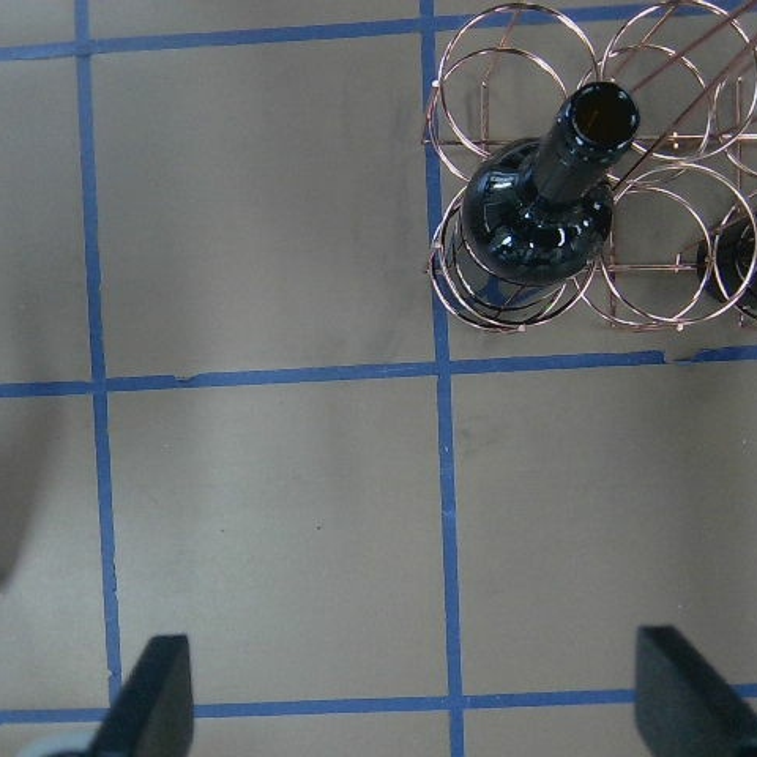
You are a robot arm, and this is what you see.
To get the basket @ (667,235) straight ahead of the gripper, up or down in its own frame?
Up
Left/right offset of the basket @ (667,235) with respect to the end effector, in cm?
Right 20.4 cm
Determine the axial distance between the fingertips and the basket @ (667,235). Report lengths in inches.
About 14.0 in
